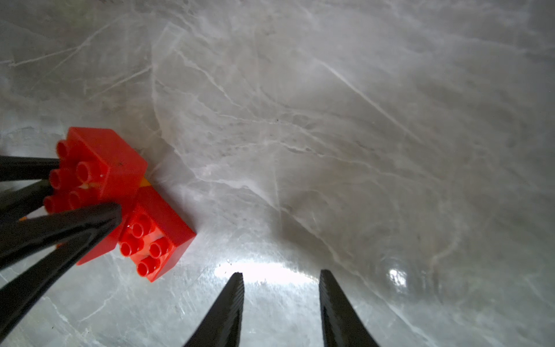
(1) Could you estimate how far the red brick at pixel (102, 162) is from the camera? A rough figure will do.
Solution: 0.09 meters
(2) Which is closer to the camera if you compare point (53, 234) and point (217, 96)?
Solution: point (53, 234)
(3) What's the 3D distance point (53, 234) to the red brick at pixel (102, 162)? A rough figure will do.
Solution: 0.03 meters
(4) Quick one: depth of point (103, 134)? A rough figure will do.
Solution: 0.10 meters
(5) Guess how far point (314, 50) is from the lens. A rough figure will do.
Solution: 0.11 meters
